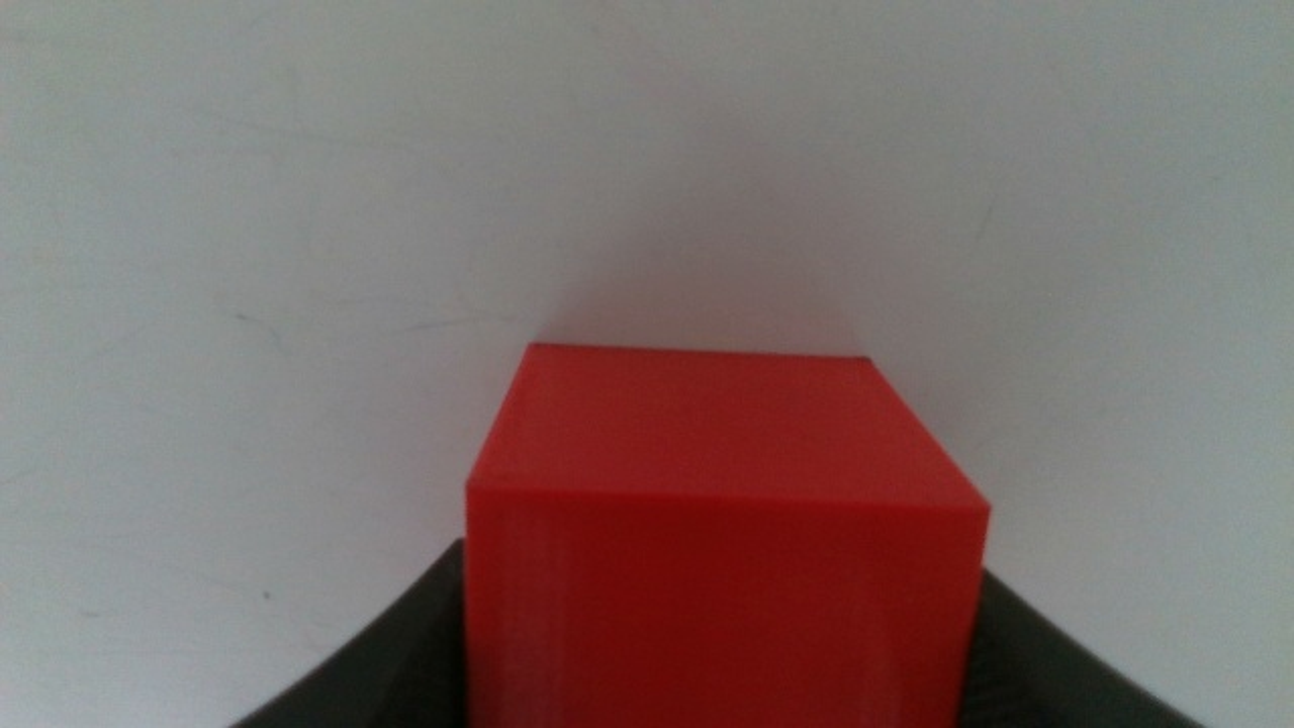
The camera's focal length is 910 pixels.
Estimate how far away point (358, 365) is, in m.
0.132
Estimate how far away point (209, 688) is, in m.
0.146
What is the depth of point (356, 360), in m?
0.131
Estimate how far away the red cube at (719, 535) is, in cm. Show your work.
True size: about 4.8 cm
Endpoints: (466, 535), (985, 535)
Size in the image = 985 - 466 = 519 px
Distance = focal length * true size / size in the image = 910 * 4.8 / 519 = 8.4 cm
